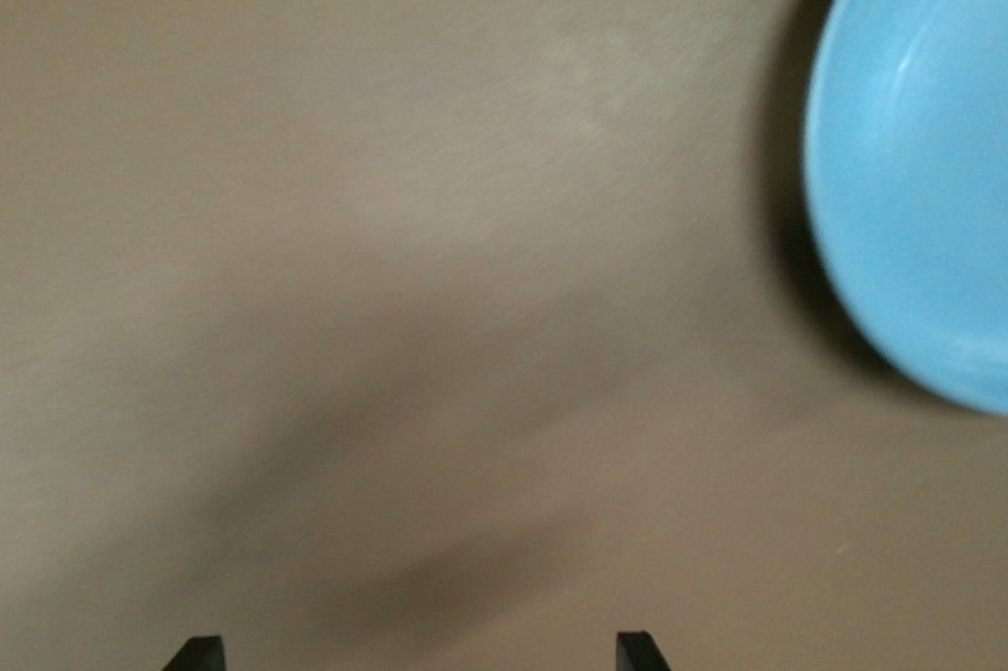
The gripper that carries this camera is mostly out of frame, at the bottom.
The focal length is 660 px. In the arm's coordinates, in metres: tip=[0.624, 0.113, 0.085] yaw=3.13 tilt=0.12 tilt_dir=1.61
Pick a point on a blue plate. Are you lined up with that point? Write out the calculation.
Blue plate: pixel (909, 100)
Spot straight below the gripper: (433, 503)
Offset right in the picture: about 0.159 m
Offset up in the picture: about 0.142 m
Picture right, in the arm's axes = (cos(yaw), sin(yaw)) = (cos(3.13), sin(3.13)) = (-1.000, 0.012)
Picture up, in the arm's axes = (-sin(yaw), cos(yaw)) = (-0.012, -1.000)
Move = offset right * picture right + offset up * picture up = 0.159 * (-1.000, 0.012) + 0.142 * (-0.012, -1.000) = (-0.161, -0.140) m
New position = tip + move = (0.624, 0.113) + (-0.161, -0.140) = (0.463, -0.027) m
Distance to move = sqrt((-0.161)^2 + (-0.140)^2) = 0.213 m
Lined up (within 0.02 m)? 0.213 >= 0.02, so no
